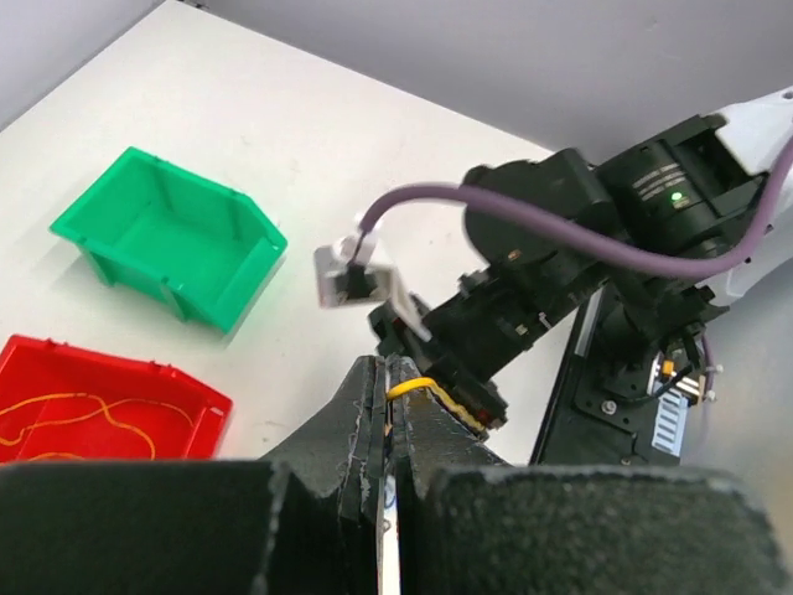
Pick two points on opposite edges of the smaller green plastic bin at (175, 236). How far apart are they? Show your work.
Physical span ≈ 18.7 cm
Edges: (82, 195), (263, 281)
Span in the image = √((263 − 82)² + (281 − 195)²) = 200 px
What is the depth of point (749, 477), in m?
0.54
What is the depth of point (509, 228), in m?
0.26
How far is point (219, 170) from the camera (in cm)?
64.2
